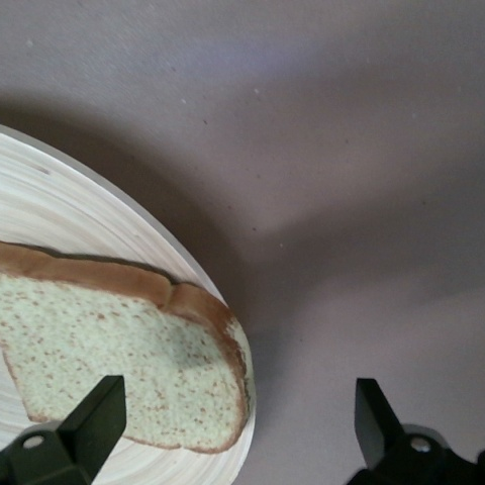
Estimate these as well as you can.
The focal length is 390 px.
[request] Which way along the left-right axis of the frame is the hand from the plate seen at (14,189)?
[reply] Right.
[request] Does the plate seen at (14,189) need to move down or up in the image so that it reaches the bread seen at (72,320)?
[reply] Down.
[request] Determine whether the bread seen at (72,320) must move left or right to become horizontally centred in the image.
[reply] Right.
